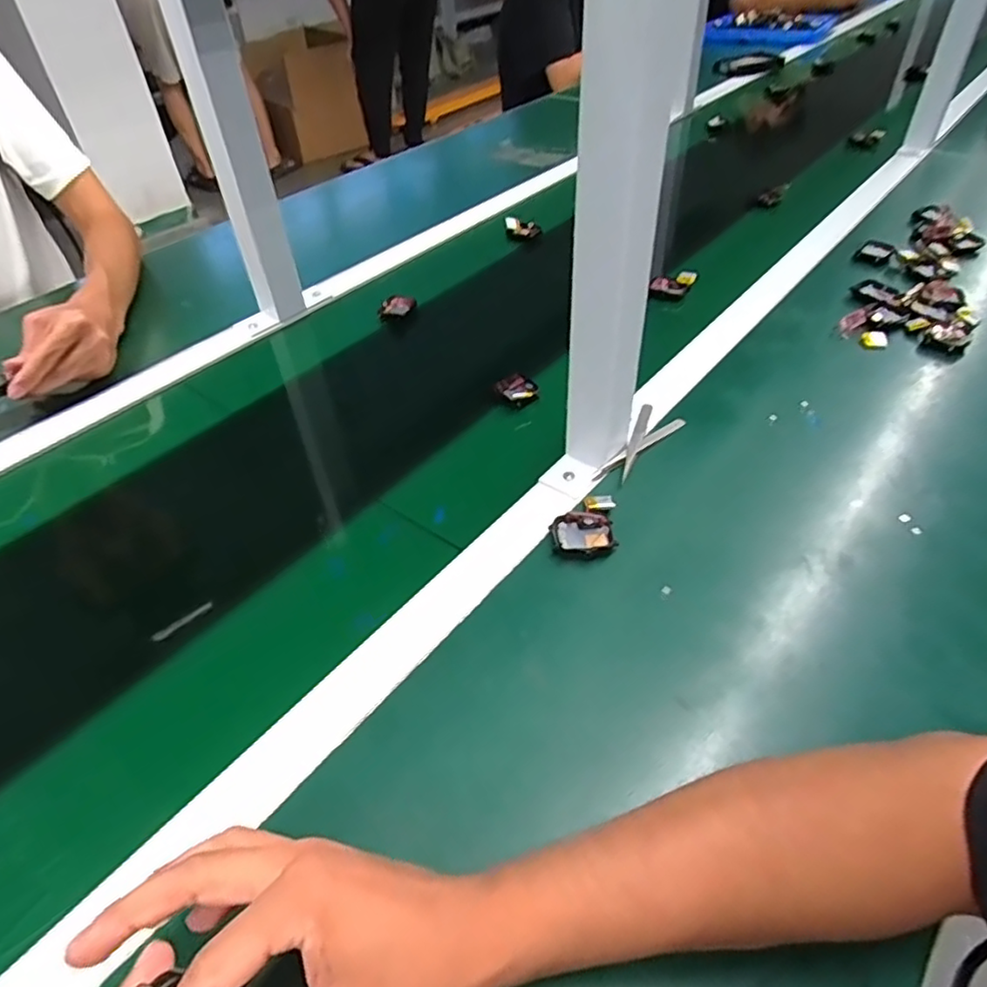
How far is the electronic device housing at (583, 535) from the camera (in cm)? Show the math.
Opposite edges: (551, 535), (613, 535)
Real size parallel to the image plane ≈ 4.7 cm
Size in the image = 613 - 551 = 62 px
Focal length ≈ 650 px
Depth = focal length * real size / size in the image = 650 * 4.7 / 62 = 49.3 cm
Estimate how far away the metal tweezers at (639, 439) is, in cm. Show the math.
Opposite edges: (650, 404), (599, 478)
Real size parallel to the image plane ≈ 7.9 cm
Size in the image = sqrt((650 - 599)^2 + (478 - 404)^2) = 90 px
Depth = focal length * real size / size in the image = 650 * 7.9 / 90 = 57.1 cm
